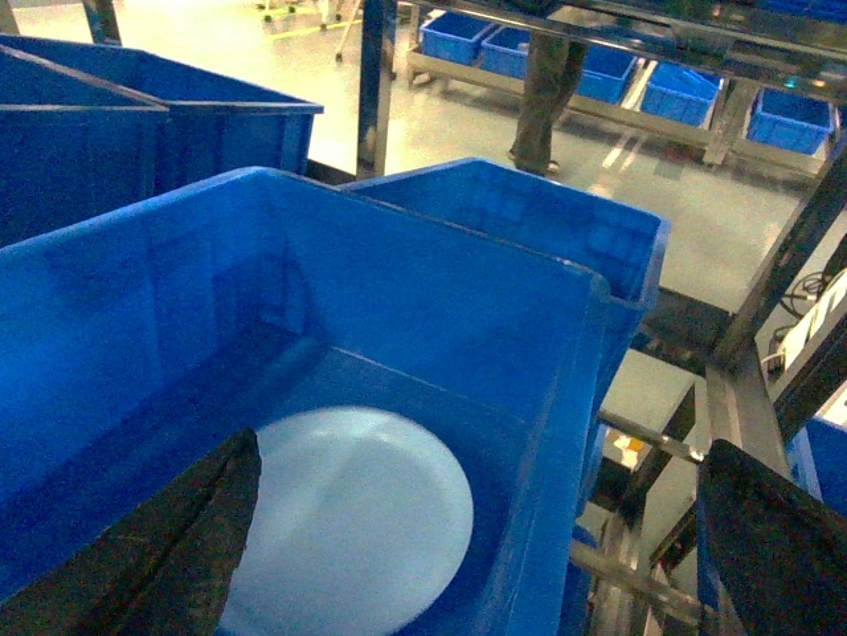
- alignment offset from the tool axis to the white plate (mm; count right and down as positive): (-60, 237)
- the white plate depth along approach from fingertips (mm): 167
